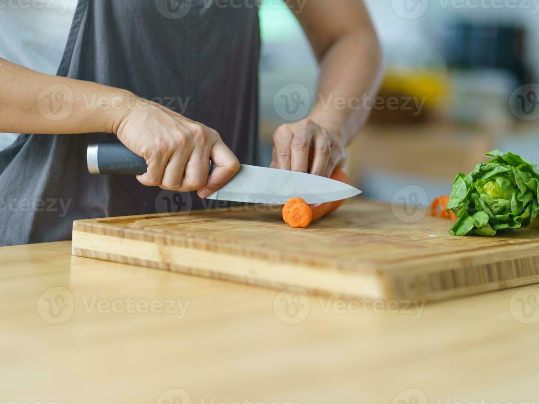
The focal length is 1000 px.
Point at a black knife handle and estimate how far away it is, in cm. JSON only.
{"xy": [116, 161], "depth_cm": 111.3}
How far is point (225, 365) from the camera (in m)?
0.793
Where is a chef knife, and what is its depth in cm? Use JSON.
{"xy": [235, 186], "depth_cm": 113.5}
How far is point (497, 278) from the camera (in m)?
0.991
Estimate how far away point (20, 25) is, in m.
1.187
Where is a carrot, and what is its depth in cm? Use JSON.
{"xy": [310, 211], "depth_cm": 111.4}
